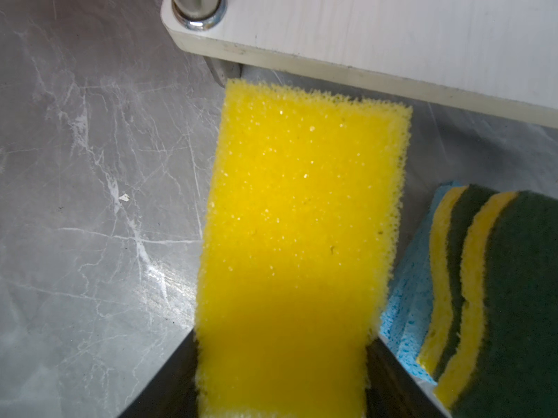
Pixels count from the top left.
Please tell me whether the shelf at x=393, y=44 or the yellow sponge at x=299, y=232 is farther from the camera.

shelf

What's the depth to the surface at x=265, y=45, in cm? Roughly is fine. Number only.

13

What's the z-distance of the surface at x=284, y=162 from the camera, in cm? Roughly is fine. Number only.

8

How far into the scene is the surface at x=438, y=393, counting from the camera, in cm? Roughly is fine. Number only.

12

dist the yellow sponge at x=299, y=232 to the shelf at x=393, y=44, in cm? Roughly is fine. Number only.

12

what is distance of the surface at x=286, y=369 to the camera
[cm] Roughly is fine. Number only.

8

